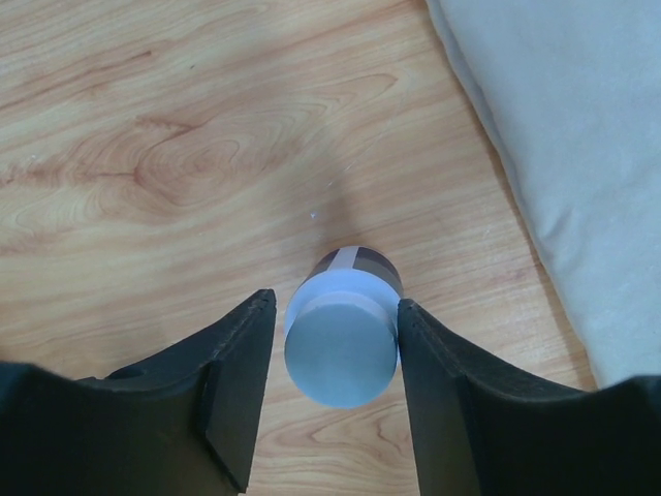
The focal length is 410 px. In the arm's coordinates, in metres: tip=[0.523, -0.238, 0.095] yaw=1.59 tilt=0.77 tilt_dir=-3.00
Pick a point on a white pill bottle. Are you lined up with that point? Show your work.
White pill bottle: pixel (341, 317)
Spot straight below the gripper: (334, 301)
Offset right in the picture ≈ 0.005 m
Offset up in the picture ≈ -0.001 m
Picture right, in the arm's axes = (cos(yaw), sin(yaw)) = (cos(1.59), sin(1.59)) = (-0.019, 1.000)
Picture up, in the arm's axes = (-sin(yaw), cos(yaw)) = (-1.000, -0.019)
Move = offset right × picture right + offset up × picture up = 0.005 × (-0.019, 1.000) + (-0.001) × (-1.000, -0.019) = (0.001, 0.005) m
Target = tip + move = (0.523, -0.238) + (0.001, 0.005) = (0.524, -0.233) m
Length of the move = √(0.001² + 0.005²) = 0.005 m
Lined up (within 0.02 m)? 0.005 < 0.02, so yes
